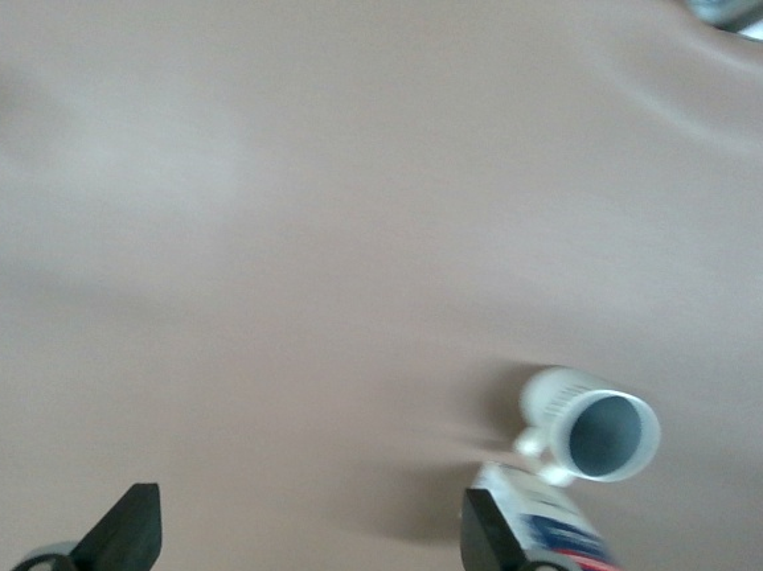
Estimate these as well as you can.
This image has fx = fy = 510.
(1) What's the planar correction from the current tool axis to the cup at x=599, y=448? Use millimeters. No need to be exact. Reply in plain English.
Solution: The gripper should go 253mm right and 85mm down.
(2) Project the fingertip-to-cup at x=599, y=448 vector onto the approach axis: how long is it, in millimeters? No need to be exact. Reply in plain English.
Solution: 314mm.
